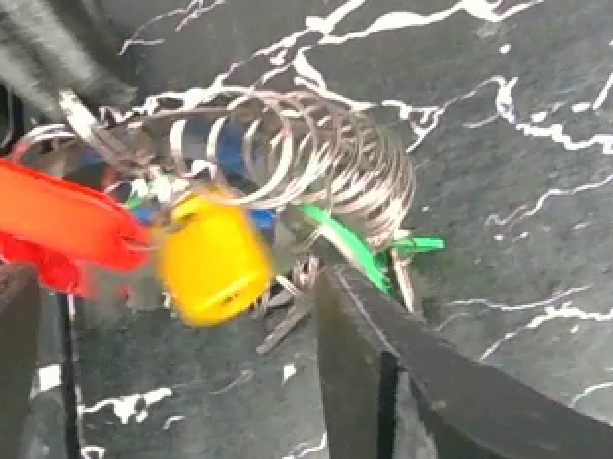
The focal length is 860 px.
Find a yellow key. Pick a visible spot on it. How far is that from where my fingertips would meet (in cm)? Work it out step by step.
Where the fingertips would meet: pixel (173, 281), depth ≈ 14.9 cm
Yellow key: pixel (213, 264), depth ≈ 15.0 cm
Ahead = object depth - fingertip depth = 15.0 - 14.9 = 0.1 cm
Right of the fingertips ≈ 0.7 cm
Down from the fingertips ≈ -0.3 cm
Straight-line distance = sqrt(ahead^2 + right^2 + down^2) = sqrt(0.1^2 + 0.7^2 + (-0.3)^2) = 0.8 cm
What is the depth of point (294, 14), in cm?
37.9
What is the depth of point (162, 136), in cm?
16.3
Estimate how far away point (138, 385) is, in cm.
35.8
